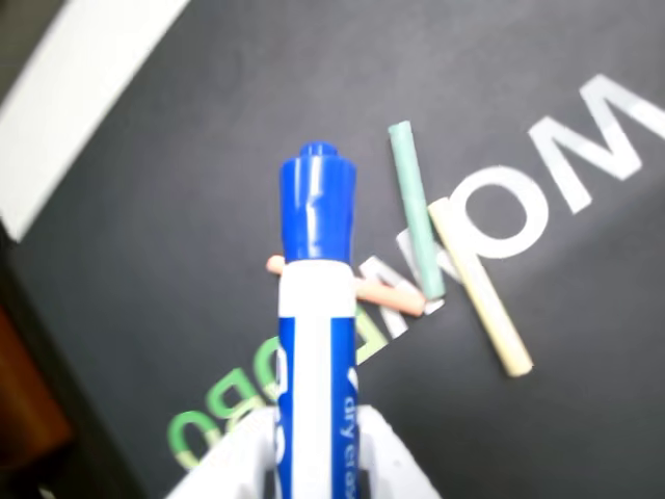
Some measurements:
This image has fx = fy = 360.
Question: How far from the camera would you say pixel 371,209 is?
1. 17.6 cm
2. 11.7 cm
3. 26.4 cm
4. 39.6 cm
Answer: 1

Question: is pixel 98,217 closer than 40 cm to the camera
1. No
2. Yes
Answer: 2

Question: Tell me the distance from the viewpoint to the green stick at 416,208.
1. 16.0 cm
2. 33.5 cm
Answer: 1

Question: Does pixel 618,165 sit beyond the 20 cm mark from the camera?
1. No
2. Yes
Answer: 1

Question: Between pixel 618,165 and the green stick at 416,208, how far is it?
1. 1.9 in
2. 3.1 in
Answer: 2

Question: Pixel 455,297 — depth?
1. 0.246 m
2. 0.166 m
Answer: 2

